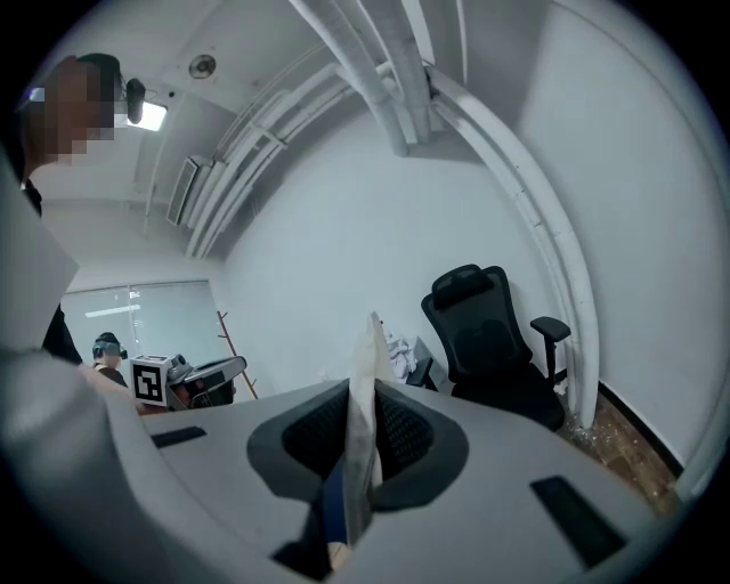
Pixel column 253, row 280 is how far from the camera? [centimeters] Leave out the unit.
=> 180.2
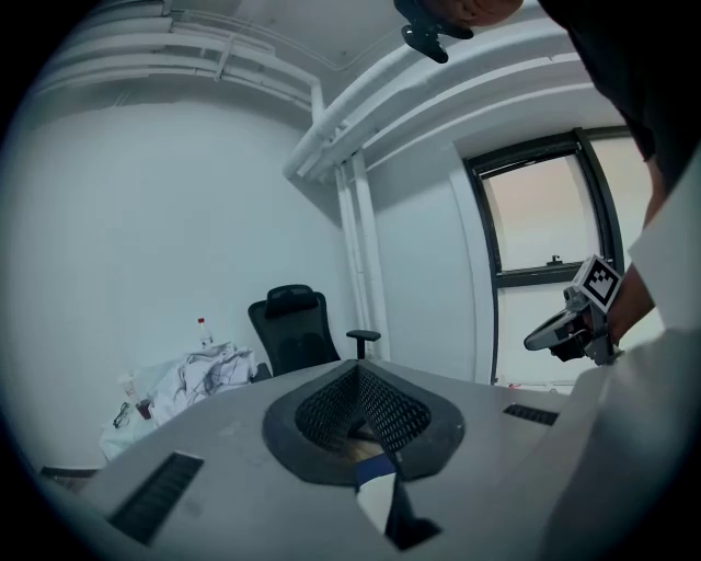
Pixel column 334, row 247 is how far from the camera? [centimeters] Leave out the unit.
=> 145.2
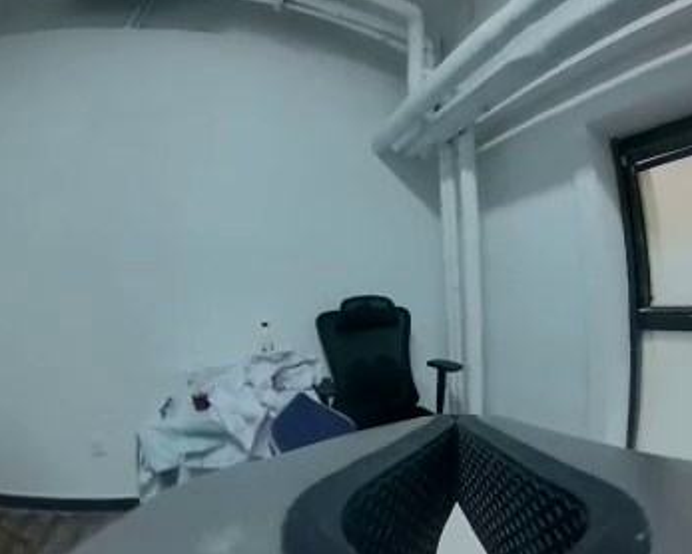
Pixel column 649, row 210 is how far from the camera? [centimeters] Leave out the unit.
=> 89.7
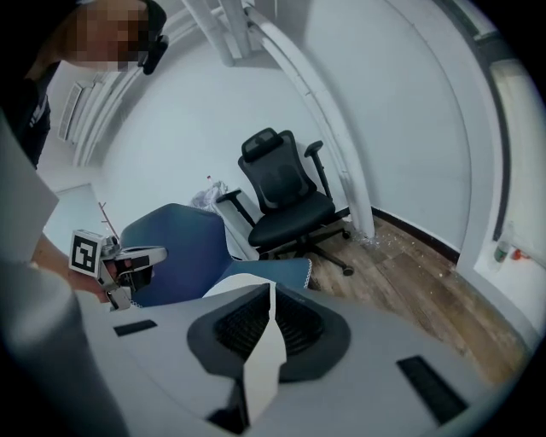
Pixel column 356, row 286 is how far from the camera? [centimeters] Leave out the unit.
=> 56.8
